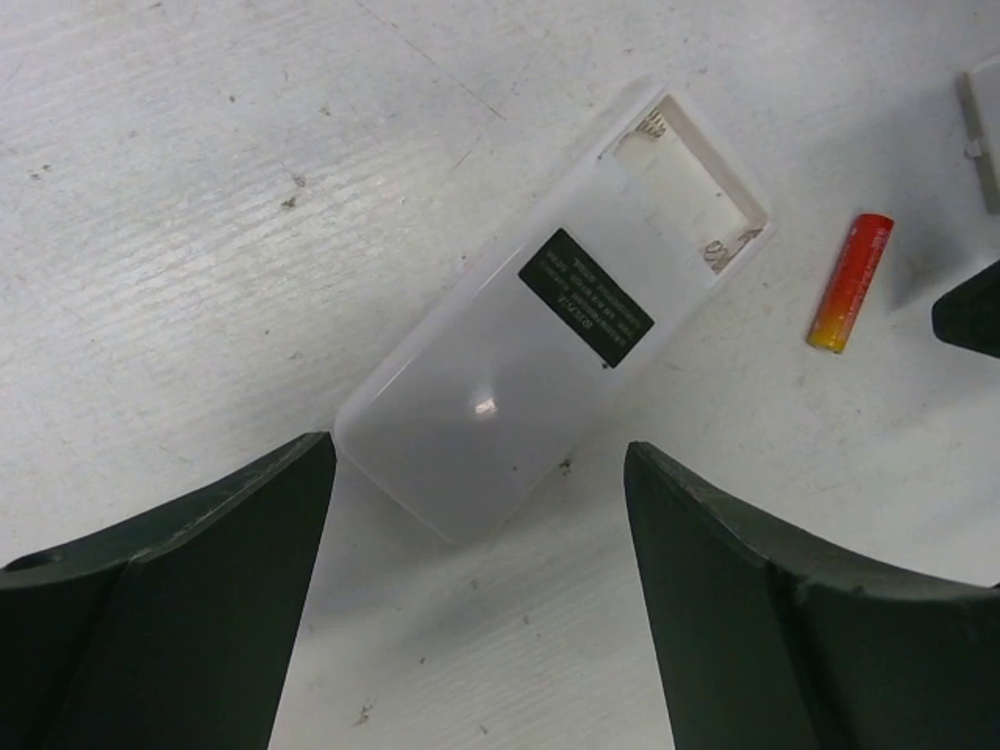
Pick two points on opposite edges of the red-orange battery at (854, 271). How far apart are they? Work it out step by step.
Real size ≈ 4.3 cm
Opposite edges: (823, 348), (877, 215)
Apparent size = √((877 - 823)² + (348 - 215)²) = 144 px
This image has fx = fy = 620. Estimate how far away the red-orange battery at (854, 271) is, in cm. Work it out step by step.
Distance from the camera = focal length · real size / apparent size = 620 · 4.3 / 144 = 18.5 cm
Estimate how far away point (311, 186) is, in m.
0.162
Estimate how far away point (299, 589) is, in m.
0.128
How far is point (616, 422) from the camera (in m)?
0.188
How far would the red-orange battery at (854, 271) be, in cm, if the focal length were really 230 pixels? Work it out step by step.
Distance from the camera = focal length · real size / apparent size = 230 · 4.3 / 144 = 6.9 cm
